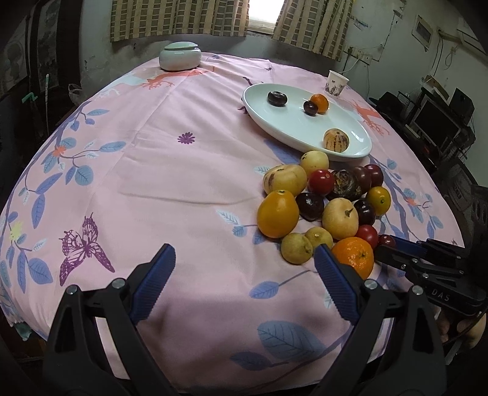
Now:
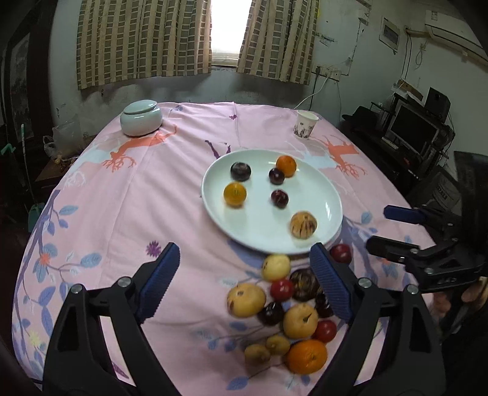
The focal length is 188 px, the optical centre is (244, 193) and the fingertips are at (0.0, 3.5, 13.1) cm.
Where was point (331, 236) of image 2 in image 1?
[363, 155]
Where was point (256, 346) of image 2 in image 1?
[297, 232]
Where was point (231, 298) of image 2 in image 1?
[271, 172]
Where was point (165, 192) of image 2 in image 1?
[203, 102]
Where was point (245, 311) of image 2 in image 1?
[286, 184]
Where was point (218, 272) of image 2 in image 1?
[254, 160]
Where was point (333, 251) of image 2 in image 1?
[366, 168]
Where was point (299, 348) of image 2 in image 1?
[345, 243]
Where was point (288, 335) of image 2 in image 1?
[330, 229]
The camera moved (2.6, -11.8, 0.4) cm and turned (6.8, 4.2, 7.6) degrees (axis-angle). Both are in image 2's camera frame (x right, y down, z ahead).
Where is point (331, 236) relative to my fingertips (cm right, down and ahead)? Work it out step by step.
In image 1: (363, 155)
Lens distortion: too large to triangulate
Depth by eye ≈ 25.7 cm
Right of the camera ≈ 13.3 cm
Down from the camera ≈ 6.6 cm
Offset = (right, down, depth) - fingertips = (13.3, 6.6, 25.7) - (0.0, 3.5, 13.1) = (13.3, 3.1, 12.6) cm
Is that point where the fingertips would close? no
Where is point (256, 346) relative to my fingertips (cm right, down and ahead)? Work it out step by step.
In image 1: (297, 232)
Lens distortion: too large to triangulate
Depth by eye ≈ 15.2 cm
Right of the camera ≈ 1.4 cm
Down from the camera ≈ 16.5 cm
Offset = (right, down, depth) - fingertips = (1.4, 16.5, 15.2) - (0.0, 3.5, 13.1) = (1.4, 13.0, 2.1) cm
Is that point where the fingertips would close? no
